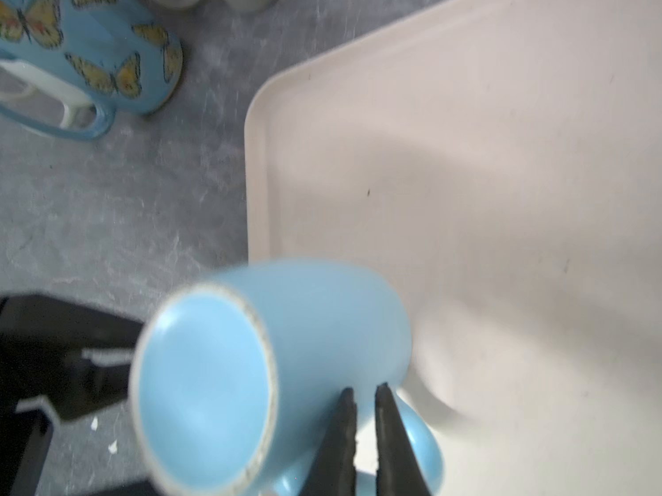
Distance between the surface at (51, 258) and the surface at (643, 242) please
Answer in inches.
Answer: 19.2
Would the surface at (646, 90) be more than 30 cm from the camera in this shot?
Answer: no
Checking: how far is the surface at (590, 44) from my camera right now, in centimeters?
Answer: 13.9
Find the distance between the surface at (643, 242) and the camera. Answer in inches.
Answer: 4.8
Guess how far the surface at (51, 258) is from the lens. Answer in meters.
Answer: 0.346
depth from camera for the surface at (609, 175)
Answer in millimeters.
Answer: 129
